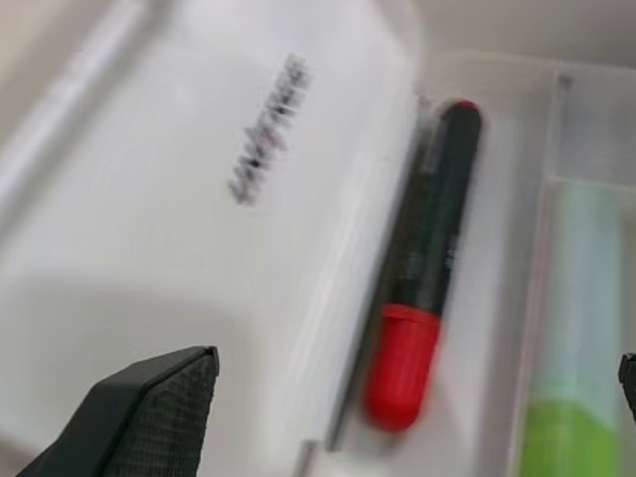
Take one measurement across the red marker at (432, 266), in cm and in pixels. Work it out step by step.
True span: about 1.7 cm
Edges: (399, 259), (451, 271)
Span in pixels = sqrt((451 - 399)^2 + (271 - 259)^2) = 53 px
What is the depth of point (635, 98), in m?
0.220
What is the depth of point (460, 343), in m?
0.183
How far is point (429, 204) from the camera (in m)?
0.198
